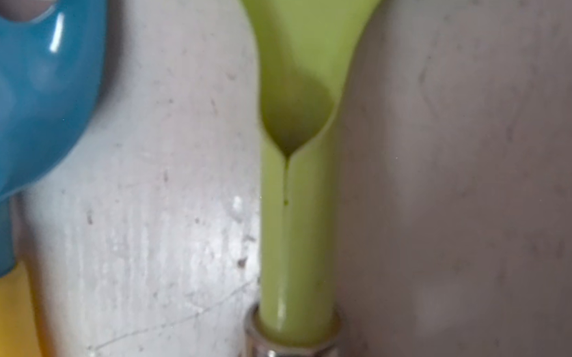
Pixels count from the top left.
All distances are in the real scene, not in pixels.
1. Measure how far pixel [147, 297] and pixel [558, 95] are from each other. Reply in plain English.
The distance is about 9.4 centimeters.
2. Under 3.4 centimeters from the camera, pixel [566, 319]?
no
3. how far apart pixel [566, 319] and pixel [506, 354]
Reply in plain English.
1.3 centimeters
4. Estimate the distance from the camera to pixel [506, 354]. Reply in plain English.
It's about 8.7 centimeters away.
5. Could you estimate how far pixel [121, 143] is from the camera? Reply in plain English.
10.0 centimeters from the camera.
6. How far back from the lens is pixel [558, 95]? Reply in plain English.
I'd say 7.1 centimeters.
7. How far is it from pixel [307, 250] over to pixel [404, 168]? Reply in plain English.
It comes to 2.3 centimeters.
